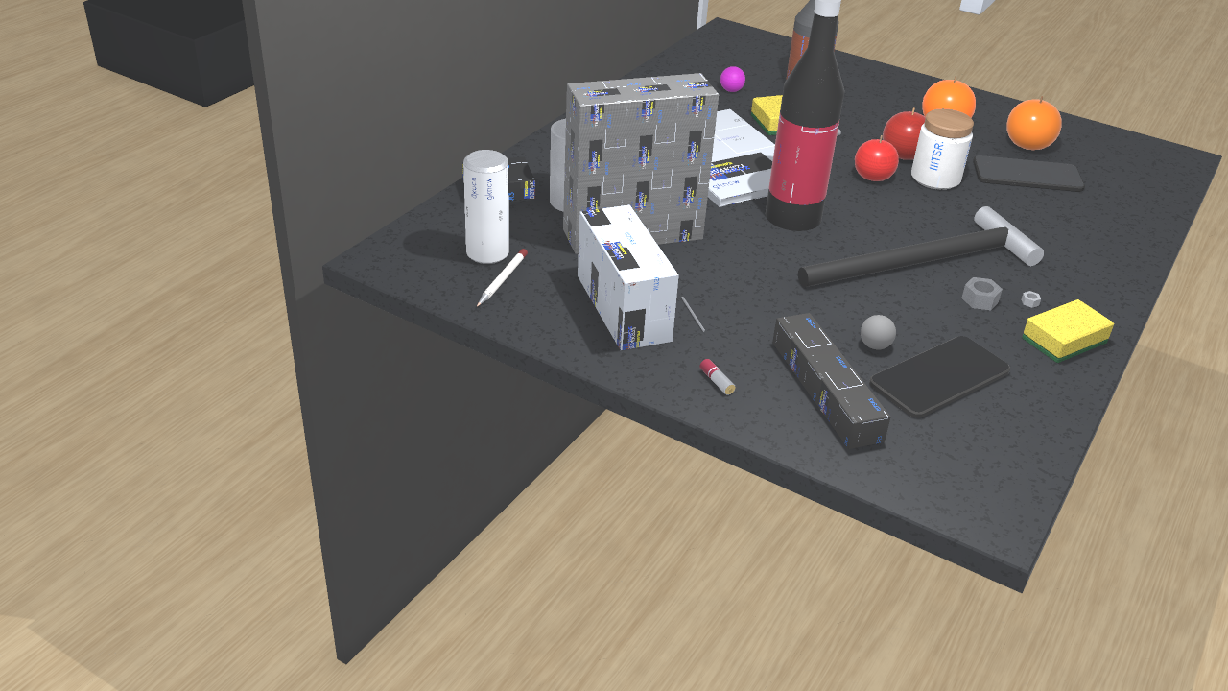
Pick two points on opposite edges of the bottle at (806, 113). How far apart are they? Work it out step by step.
Physical size ~ 7.4 cm
Edge pixels: (780, 110), (839, 118)
Size in pixels = sqrt((839 - 780)**2 + (118 - 110)**2) = 60 px
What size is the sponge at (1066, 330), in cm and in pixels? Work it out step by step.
Physical size ~ 9.4 cm
Edge pixels: (1031, 345), (1103, 316)
Size in pixels = sqrt((1103 - 1031)**2 + (345 - 316)**2) = 78 px
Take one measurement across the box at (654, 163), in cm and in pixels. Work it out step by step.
Physical size ~ 18.0 cm
Edge pixels: (565, 161), (710, 165)
Size in pixels = sqrt((710 - 565)**2 + (165 - 161)**2) = 145 px
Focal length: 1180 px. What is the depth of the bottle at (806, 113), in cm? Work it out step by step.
Distance = focal length * physical size / size in pixels = 1180 * 7.4 / 60 = 145.5 cm
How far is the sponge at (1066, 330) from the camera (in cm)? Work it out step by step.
Distance = focal length * physical size / size in pixels = 1180 * 9.4 / 78 = 142.2 cm
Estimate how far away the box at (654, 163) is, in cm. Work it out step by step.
Distance = focal length * physical size / size in pixels = 1180 * 18.0 / 145 = 146.5 cm
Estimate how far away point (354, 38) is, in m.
1.411
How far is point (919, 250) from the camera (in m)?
1.492
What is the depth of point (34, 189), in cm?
306.9
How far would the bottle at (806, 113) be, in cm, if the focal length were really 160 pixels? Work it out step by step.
Distance = focal length * physical size / size in pixels = 160 * 7.4 / 60 = 19.7 cm
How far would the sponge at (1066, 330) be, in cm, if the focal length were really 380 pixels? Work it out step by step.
Distance = focal length * physical size / size in pixels = 380 * 9.4 / 78 = 45.8 cm
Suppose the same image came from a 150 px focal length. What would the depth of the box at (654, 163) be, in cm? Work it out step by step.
Distance = focal length * physical size / size in pixels = 150 * 18.0 / 145 = 18.6 cm
